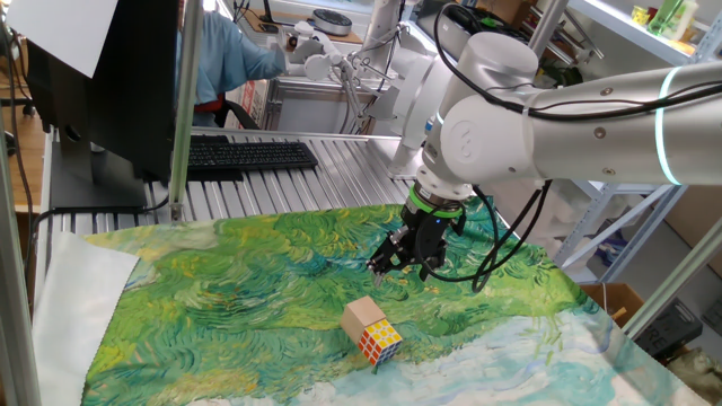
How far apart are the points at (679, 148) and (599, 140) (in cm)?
6.3
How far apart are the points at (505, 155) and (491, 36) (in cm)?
19.6
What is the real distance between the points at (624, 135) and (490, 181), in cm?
15.7
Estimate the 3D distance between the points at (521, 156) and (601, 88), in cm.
9.5
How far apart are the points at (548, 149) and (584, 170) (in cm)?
3.8
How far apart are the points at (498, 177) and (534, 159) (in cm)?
5.3
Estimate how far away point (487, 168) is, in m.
0.541
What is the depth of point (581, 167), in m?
0.471
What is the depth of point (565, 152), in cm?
47.2
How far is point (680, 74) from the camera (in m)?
0.406
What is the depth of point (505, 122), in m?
0.514
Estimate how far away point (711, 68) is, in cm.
39.2
